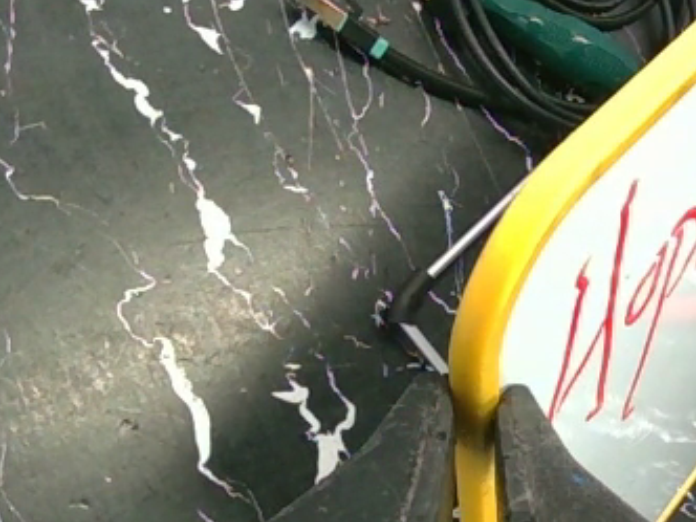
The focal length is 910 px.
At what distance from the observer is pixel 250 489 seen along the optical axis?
33.9 cm

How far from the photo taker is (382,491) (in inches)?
3.65

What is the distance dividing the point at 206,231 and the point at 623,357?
0.686 feet

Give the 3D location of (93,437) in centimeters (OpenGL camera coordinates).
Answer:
(-8.6, -6.1, -32.8)

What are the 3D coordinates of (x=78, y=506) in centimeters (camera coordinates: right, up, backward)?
(-8.9, -8.3, -32.0)

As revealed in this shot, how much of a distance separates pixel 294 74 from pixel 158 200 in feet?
0.26

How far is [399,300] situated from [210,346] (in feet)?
0.25

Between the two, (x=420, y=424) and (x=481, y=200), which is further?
(x=481, y=200)

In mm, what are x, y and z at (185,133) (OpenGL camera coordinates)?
(-61, 49, -366)

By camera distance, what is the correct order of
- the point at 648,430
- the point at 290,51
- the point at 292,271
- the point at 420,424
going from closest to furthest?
the point at 420,424 → the point at 648,430 → the point at 292,271 → the point at 290,51

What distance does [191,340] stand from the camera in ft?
1.14

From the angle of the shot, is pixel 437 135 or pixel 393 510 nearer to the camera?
pixel 393 510

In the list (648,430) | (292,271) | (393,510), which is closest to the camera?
(393,510)

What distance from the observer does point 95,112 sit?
357 millimetres

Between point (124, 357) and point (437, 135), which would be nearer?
point (124, 357)

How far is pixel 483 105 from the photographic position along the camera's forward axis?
41.4 cm

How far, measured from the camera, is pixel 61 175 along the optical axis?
0.35 meters

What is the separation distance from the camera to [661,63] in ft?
0.42

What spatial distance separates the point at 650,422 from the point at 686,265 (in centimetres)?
6.8

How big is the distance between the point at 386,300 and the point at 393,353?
0.86 inches

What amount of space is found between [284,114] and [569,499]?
0.31 m

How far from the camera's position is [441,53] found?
41.4cm

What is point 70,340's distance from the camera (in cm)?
33.4
